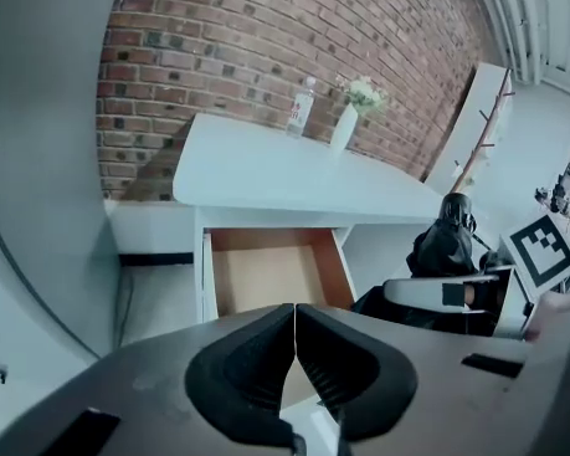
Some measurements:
What is the true 3D distance from the surface at (353, 55) to the surface at (345, 194)? Round it. Answer: 76 centimetres
What is the true 3D distance from the surface at (410, 226) to the surface at (181, 129)? Round it. Answer: 98 centimetres
What is the true 3D distance from the surface at (150, 280) to the surface at (283, 327)? Round it. Answer: 94 centimetres
